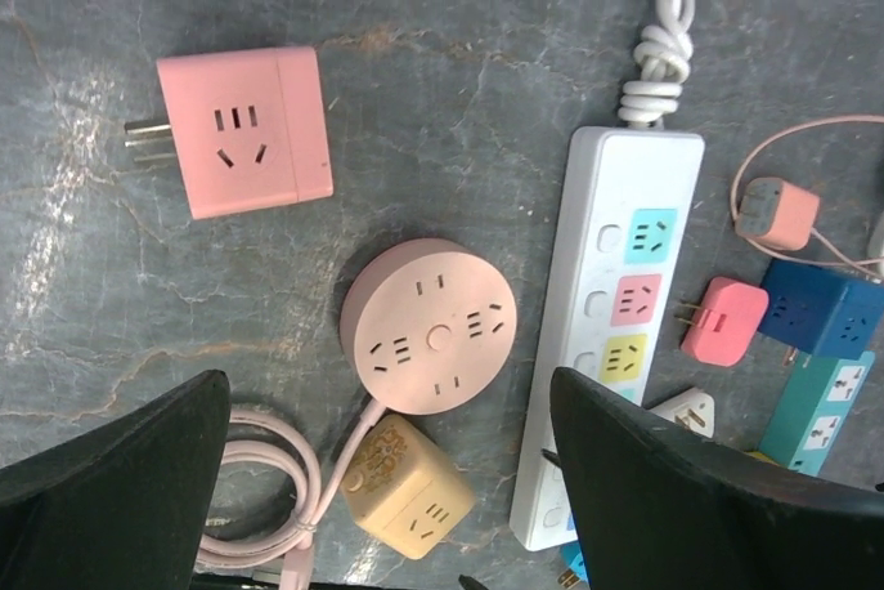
forward gap from the fingertips along the tool axis to the plug at (x=411, y=499): 0.04 metres
lateral correction for the plug at (x=411, y=499): right
